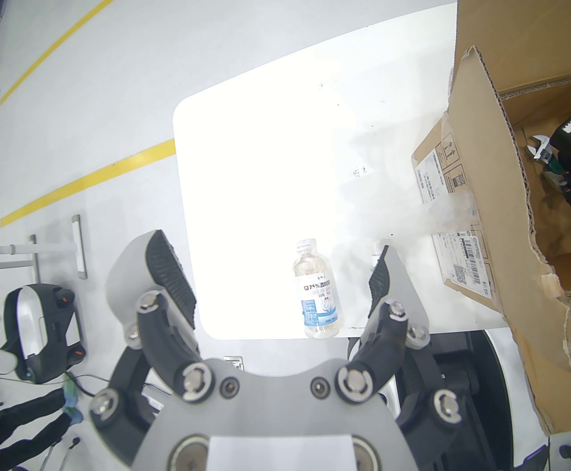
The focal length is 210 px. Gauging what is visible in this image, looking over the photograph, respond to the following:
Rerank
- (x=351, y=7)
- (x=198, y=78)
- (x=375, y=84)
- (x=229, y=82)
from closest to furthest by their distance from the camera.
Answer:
(x=375, y=84) < (x=229, y=82) < (x=351, y=7) < (x=198, y=78)

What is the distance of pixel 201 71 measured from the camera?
1.218 metres

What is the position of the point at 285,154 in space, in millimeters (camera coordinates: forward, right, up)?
(442, 16, 173)

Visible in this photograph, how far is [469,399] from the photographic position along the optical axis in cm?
62.4

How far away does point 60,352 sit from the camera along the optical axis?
1.346m

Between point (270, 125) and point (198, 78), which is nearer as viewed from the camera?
point (270, 125)

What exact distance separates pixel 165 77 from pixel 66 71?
1.196 metres

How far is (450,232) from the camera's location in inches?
11.40

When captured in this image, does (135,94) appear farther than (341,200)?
Yes

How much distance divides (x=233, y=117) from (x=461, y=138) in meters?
0.432

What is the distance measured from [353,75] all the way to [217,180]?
350mm

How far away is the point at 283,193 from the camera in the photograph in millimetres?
446

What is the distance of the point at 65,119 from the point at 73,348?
1800mm

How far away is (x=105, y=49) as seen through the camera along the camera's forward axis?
57.35 inches

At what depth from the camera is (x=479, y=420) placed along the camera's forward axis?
58.1 centimetres

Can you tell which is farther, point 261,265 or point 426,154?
point 261,265

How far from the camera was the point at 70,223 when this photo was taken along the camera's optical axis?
5.152 ft

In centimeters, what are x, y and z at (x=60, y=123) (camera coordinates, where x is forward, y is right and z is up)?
(161.2, -179.8, 93.9)

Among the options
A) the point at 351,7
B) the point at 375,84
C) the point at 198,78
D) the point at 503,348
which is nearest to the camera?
the point at 375,84

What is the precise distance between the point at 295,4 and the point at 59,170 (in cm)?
206.6

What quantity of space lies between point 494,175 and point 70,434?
113.95 inches

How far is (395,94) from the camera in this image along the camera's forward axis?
0.377 meters

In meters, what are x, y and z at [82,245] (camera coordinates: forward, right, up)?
(1.526, -1.464, -0.060)
